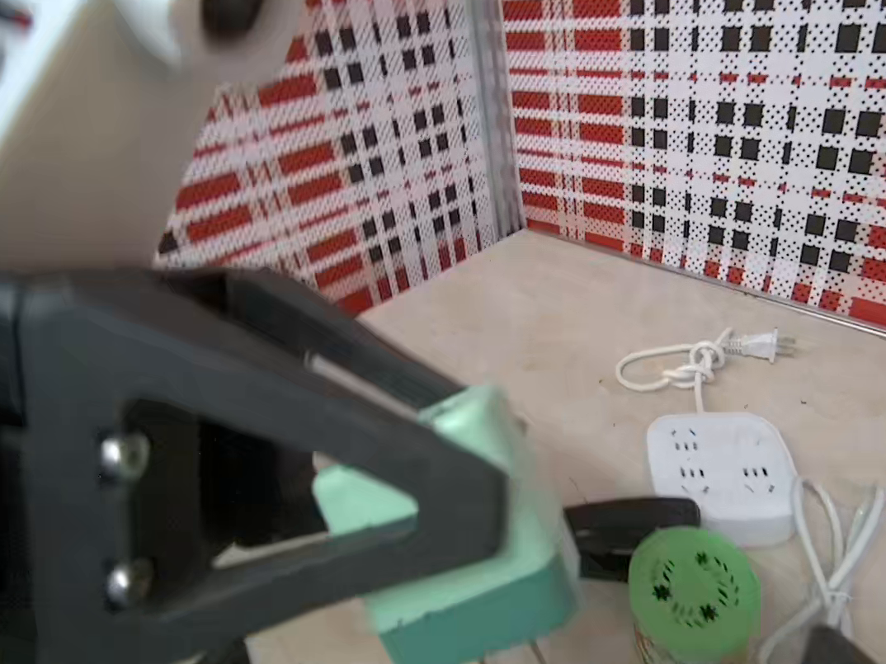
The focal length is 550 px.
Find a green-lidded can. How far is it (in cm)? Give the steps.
Position in the image: (694, 580)
Endpoints: (632, 611), (760, 611)
Apparent size = 760 - 632 = 128 px
Physical size ≈ 6.3 cm
Distance = focal length × physical size / apparent size = 550 × 6.3 / 128 = 27.1 cm
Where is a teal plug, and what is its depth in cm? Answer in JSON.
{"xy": [473, 610], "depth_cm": 10.3}
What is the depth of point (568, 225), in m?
0.84
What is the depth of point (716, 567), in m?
0.30
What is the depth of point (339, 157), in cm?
67.3
